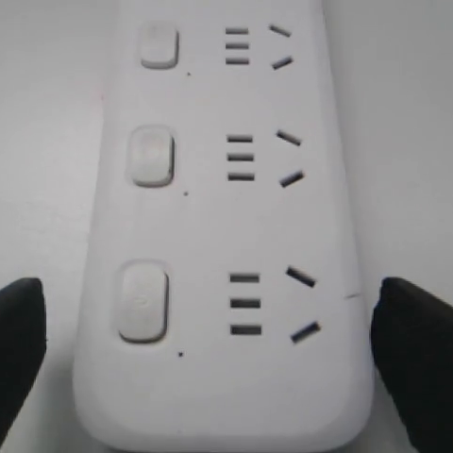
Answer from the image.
How far do I shift left or right to line up with the power strip @ <224, 329>? Answer: 0.2 cm to the right
Is the switch @ <144, 294> less than 4 cm from the gripper's fingertips? Reply YES or NO. Answer: YES
